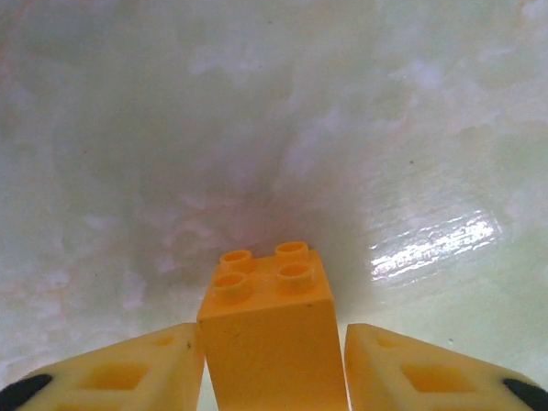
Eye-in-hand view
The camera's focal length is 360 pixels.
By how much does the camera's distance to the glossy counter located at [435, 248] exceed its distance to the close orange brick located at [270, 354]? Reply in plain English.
That's about 1.1 in.
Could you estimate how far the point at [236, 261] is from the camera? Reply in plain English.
I'd say 4.0 in.
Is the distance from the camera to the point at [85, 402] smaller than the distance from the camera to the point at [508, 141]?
yes
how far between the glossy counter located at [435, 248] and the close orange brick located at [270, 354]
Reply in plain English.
approx 2.4 in
